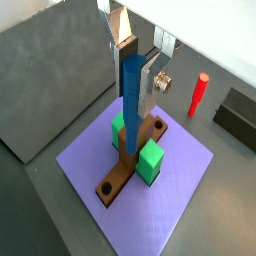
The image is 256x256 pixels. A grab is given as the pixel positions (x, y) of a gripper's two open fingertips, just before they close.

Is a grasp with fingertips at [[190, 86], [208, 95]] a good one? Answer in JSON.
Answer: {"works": true}

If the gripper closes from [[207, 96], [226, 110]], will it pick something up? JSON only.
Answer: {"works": false, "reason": "misses"}

